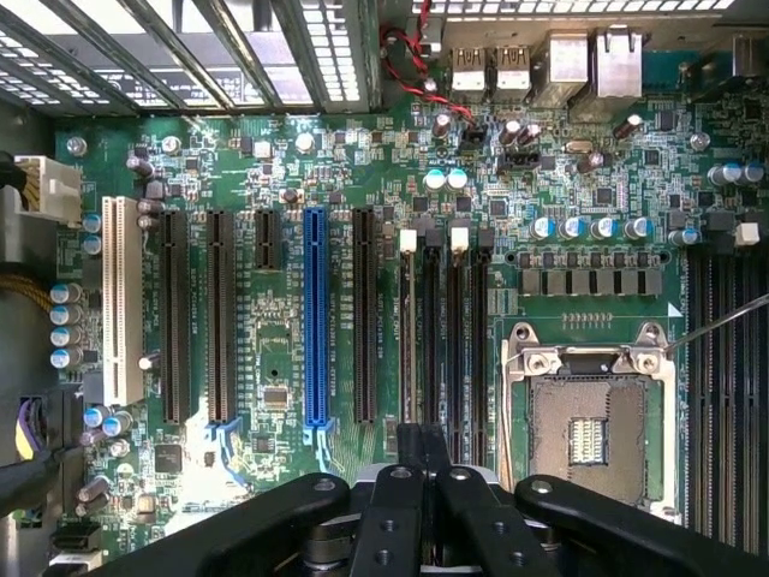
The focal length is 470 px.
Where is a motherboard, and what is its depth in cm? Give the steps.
Location: (303, 285)
Opposite edges: (71, 340), (689, 306)
Size in the image = √((689 − 71)² + (340 − 306)²) = 619 px
Physical size ≈ 26.8 cm
Distance = focal length × physical size / size in the image = 470 × 26.8 / 619 = 20.3 cm
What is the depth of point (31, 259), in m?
0.199
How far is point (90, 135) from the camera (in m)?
0.205
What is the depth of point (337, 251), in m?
0.205
